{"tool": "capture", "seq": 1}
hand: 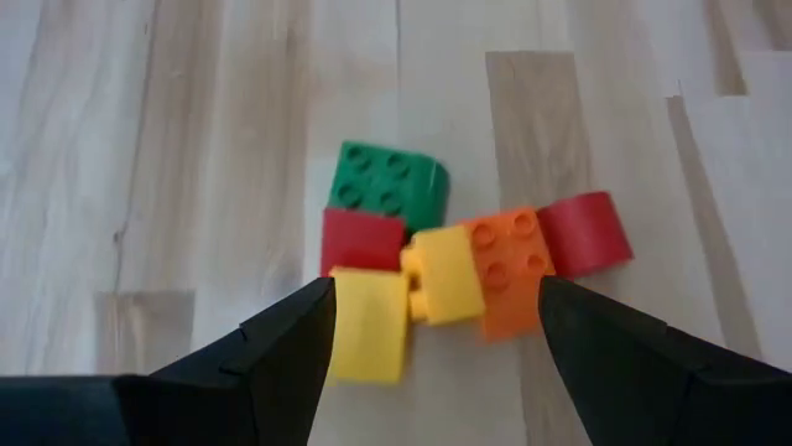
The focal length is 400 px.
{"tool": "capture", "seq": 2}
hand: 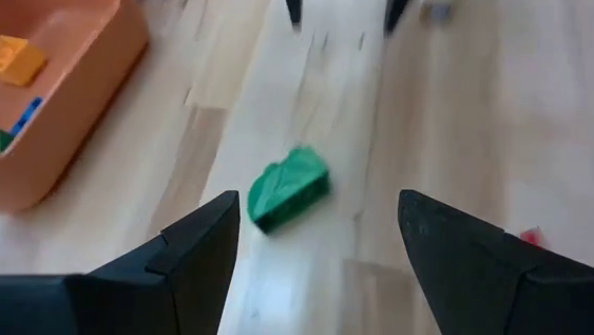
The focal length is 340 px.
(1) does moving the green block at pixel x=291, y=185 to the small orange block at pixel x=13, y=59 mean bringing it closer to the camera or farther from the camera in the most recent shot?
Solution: farther
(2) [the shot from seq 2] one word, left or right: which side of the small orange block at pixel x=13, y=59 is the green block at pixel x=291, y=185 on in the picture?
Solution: right
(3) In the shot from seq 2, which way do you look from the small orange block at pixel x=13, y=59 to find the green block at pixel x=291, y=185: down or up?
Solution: down
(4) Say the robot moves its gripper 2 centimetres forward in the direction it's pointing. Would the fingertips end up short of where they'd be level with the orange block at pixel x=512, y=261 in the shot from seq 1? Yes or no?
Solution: yes
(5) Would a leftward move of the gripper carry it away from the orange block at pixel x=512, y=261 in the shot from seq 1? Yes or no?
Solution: yes
